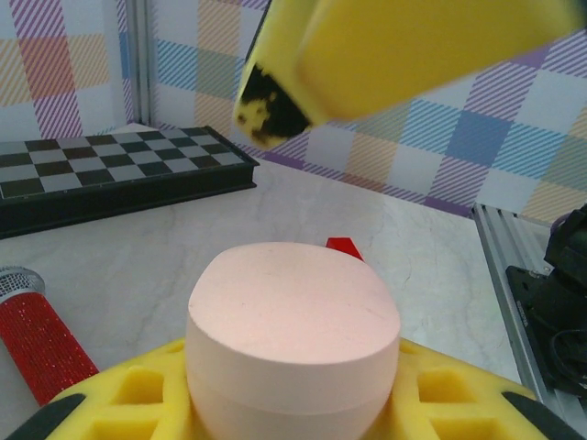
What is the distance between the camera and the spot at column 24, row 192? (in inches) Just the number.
16.3

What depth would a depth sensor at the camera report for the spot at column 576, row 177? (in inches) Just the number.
25.1

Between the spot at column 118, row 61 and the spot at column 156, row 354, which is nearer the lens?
spot at column 156, row 354

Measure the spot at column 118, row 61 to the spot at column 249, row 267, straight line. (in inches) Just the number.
31.3

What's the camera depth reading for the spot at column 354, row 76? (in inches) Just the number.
2.5

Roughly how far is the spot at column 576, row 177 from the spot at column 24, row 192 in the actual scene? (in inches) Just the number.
33.6

